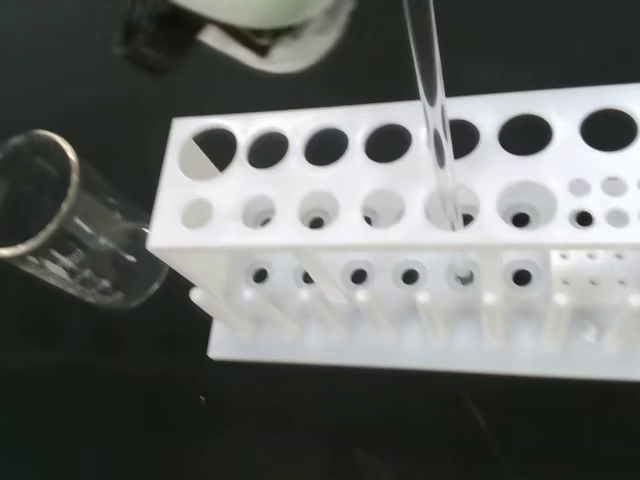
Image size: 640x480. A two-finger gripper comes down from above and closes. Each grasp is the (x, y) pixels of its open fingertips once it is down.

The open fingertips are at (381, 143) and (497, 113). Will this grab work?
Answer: Yes

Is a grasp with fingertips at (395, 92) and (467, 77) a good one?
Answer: No

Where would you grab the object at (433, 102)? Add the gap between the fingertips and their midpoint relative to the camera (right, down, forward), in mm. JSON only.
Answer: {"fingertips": [[400, 136], [475, 122]], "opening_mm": 32, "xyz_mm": [49, -48, 261]}

